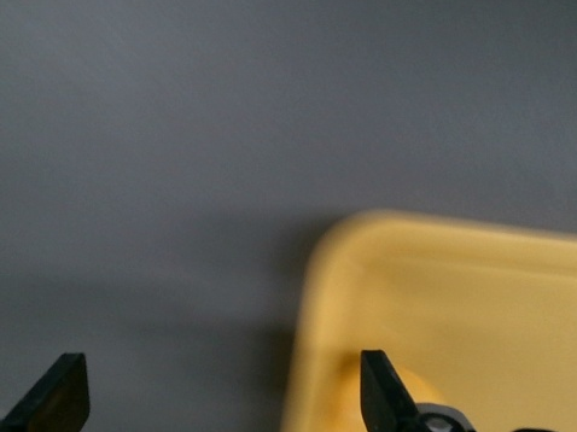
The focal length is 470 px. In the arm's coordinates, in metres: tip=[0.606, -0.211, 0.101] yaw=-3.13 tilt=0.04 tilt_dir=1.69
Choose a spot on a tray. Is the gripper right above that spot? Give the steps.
Tray: at (468, 309)
Going straight down, the gripper lands at: (235, 296)
Error right in the image ≈ 0.129 m
Error up in the image ≈ -0.009 m
Image right, in the arm's axes = (cos(yaw), sin(yaw)) = (cos(-3.13), sin(-3.13)) = (-1.000, -0.012)
Image up, in the arm's axes = (-sin(yaw), cos(yaw)) = (0.012, -1.000)
Move = error right · image right + error up · image up = 0.129 · (-1.000, -0.012) + (-0.009) · (0.012, -1.000) = (-0.129, 0.007) m
Goal = tip + move = (0.606, -0.211) + (-0.129, 0.007) = (0.477, -0.204) m
Distance to move = √((-0.129)² + 0.007²) = 0.129 m
Lined up (within 0.02 m)? 0.129 ≥ 0.02, so no
